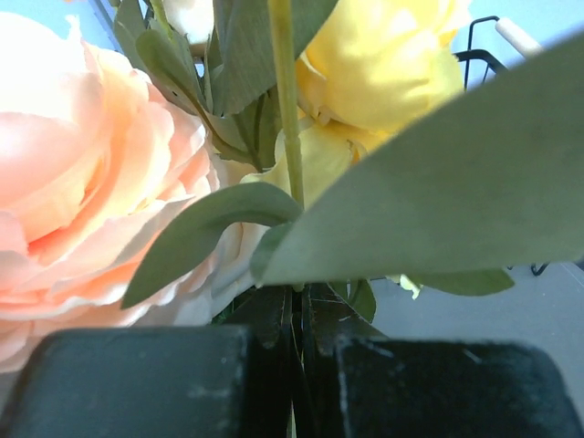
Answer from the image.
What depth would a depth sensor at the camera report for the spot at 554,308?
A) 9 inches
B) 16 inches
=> B
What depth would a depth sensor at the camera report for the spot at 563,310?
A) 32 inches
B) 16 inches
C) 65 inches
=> B
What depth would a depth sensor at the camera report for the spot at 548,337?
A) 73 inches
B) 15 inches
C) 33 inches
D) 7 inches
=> B
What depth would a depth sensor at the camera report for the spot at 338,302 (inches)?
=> 4 inches
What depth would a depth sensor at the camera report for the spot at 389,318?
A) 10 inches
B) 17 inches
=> B
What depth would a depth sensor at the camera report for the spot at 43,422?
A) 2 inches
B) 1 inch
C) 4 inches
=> B
